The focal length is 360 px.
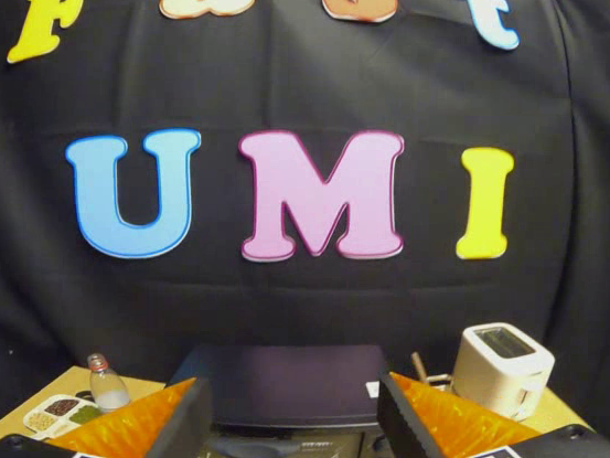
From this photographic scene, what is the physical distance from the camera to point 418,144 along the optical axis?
71.3cm

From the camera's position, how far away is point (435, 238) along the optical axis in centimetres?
74.7

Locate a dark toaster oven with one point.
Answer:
(289,423)

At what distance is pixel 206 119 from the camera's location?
0.686m

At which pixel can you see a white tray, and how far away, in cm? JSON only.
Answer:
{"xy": [60, 415], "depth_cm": 51.9}

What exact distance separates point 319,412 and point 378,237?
44.0 cm

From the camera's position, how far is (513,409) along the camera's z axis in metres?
0.456

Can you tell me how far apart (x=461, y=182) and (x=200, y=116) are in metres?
0.589

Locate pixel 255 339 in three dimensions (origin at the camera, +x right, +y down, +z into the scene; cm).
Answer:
(-10.8, 27.9, 74.4)

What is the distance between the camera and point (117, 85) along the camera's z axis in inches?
25.72

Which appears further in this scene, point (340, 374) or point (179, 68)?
point (179, 68)

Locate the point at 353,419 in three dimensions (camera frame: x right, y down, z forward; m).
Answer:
(0.061, 0.273, 0.379)

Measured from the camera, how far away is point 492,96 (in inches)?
27.58

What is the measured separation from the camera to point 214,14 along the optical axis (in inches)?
25.70

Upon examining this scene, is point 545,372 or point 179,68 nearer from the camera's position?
point 545,372

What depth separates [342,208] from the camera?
28.60 inches

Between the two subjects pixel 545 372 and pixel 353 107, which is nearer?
pixel 545 372

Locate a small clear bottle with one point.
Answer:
(108, 385)

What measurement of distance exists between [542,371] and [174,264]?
753mm

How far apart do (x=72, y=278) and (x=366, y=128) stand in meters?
0.776

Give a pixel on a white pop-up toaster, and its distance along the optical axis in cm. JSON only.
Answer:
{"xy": [504, 369], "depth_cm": 49.8}
